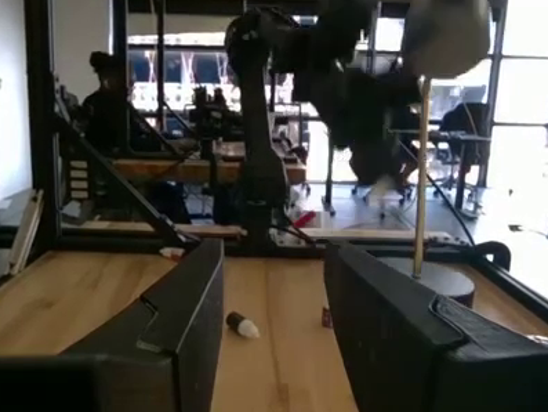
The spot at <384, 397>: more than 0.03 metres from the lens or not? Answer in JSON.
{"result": true}
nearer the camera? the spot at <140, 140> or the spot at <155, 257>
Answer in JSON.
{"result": "spot at <155, 257>"}
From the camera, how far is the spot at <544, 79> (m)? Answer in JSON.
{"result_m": 4.80}
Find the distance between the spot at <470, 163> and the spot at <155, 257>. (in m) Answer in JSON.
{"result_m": 4.72}
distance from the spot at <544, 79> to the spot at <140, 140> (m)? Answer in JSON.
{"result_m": 4.52}
